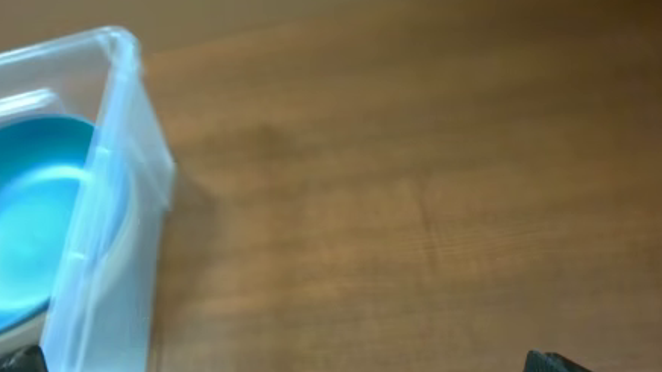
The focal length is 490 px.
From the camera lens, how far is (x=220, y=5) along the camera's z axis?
585 millimetres

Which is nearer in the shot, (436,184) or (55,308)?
(55,308)

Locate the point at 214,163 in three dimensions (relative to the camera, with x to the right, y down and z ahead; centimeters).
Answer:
(-11.3, -2.2, 47.2)

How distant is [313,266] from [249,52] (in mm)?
316

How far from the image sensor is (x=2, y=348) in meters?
0.311

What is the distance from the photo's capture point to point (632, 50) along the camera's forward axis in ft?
1.583

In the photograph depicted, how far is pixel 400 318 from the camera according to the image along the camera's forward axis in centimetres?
34.2

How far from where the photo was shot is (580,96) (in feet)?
1.491

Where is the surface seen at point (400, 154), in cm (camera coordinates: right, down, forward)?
(6.0, -2.8, 44.3)

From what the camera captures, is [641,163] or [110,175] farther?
[641,163]

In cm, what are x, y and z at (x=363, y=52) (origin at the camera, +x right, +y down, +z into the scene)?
(3.5, -14.8, 55.0)

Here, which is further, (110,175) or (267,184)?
(267,184)

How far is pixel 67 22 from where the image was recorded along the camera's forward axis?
1.875 feet

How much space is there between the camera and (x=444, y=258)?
1.204ft

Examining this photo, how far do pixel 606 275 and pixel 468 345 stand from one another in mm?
106

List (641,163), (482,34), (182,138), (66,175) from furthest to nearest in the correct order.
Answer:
(482,34), (182,138), (66,175), (641,163)

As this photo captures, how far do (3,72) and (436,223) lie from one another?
385mm

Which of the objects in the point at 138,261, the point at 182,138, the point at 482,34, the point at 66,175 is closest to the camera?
the point at 138,261

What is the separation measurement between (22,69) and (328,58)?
0.305 meters

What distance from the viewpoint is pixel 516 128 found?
1.445 ft

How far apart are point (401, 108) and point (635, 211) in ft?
0.690

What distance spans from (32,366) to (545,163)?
0.401 metres

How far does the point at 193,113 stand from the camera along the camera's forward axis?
0.530 meters
